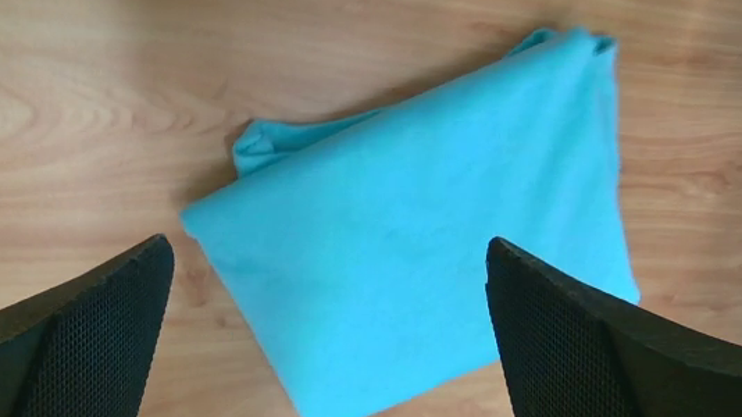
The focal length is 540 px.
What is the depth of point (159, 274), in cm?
13.8
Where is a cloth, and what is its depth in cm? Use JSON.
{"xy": [352, 231], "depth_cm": 29.1}
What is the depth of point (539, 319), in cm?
11.1
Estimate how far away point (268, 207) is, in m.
0.275
